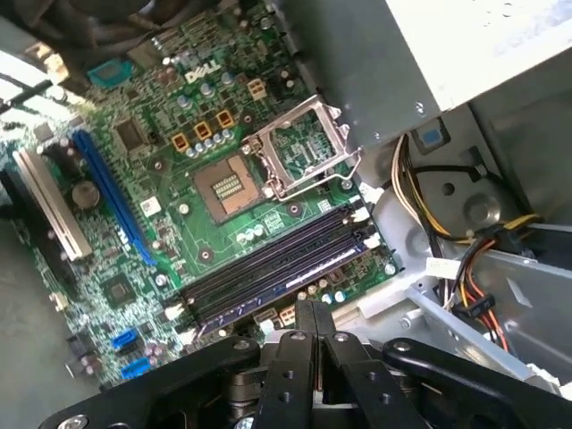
> How much distance separates the camera from point (196, 383) in millimeters? Roughly is fine. Just the number.
96
> What distance separates point (192, 61) from the camera in millimeters? Roughly is fine. Just the number.
257
> Depth reading at point (398, 29) in millimeters? Roughly is fine. Just the number.
122
> the camera and point (293, 395) less than 50 mm apart? Answer yes or no.
No.
> So how far is point (322, 88) from point (36, 113) in millimeters? Roughly is fine. Just the number.
212
